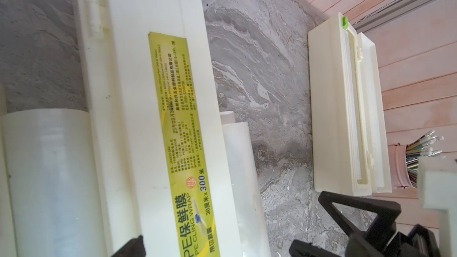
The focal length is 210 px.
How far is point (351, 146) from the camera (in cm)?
37.1
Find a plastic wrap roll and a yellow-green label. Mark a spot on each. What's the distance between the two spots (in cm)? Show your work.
Plastic wrap roll: pixel (48, 137), depth ≈ 13.7 cm
Yellow-green label: pixel (172, 72), depth ≈ 15.2 cm
Gap across the image ≈ 9.0 cm
Depth gap = 15.2 − 13.7 = 1.5 cm
Straight-line distance = √(gap across the image² + depth gap²) = √(9.0² + 1.5²) = 9.1 cm
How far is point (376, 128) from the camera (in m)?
0.447
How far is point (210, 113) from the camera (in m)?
0.168
